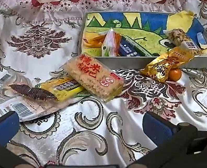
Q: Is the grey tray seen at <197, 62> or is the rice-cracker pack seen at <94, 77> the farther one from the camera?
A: the grey tray
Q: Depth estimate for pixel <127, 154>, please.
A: 9.3 inches
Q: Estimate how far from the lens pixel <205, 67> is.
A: 17.7 inches
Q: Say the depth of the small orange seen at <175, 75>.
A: 14.4 inches
